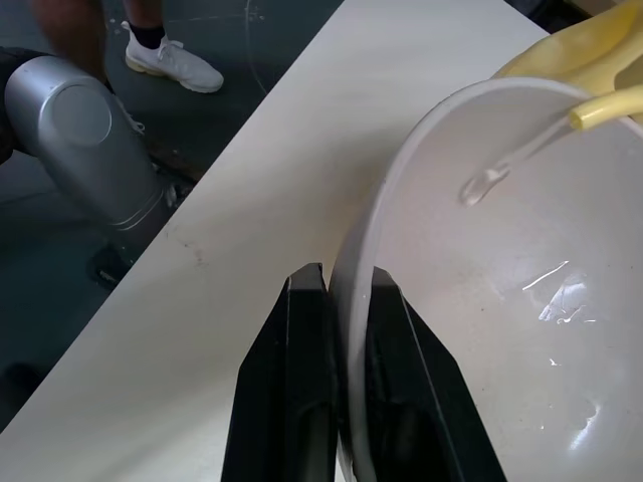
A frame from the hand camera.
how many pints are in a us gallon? 8 pints
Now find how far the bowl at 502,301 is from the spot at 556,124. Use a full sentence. Between the spot at 556,124 and the bowl at 502,301, the distance is 2.5 inches.
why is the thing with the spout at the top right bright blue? it isn't blue, the thing with the spout is yellow.
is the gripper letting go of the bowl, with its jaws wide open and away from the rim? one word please no
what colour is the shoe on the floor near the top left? the shoe is white.
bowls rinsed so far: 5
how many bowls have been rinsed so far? 5 bowls have been rinsed so far.
